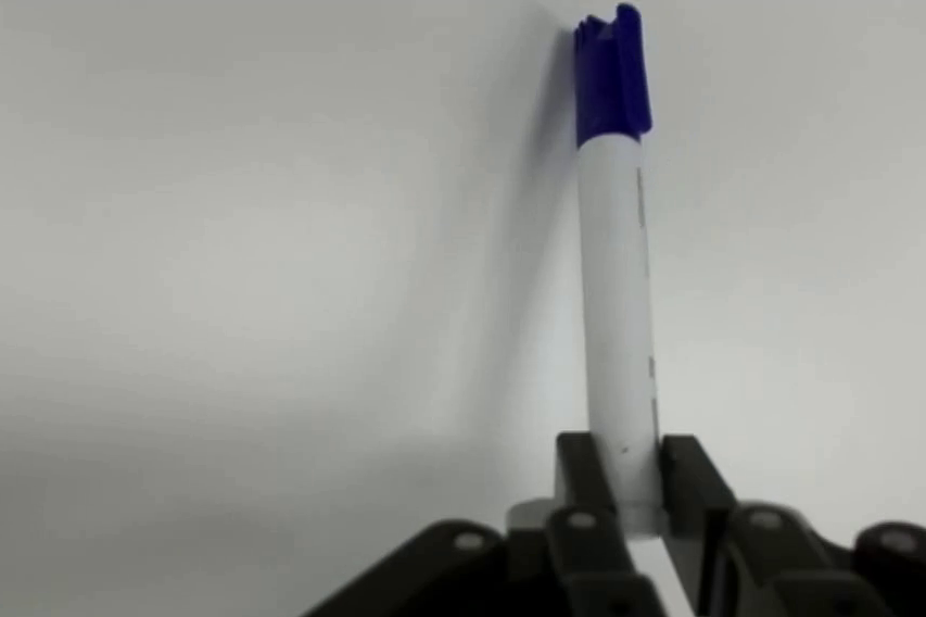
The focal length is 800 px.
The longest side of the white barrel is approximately 9 centimetres.
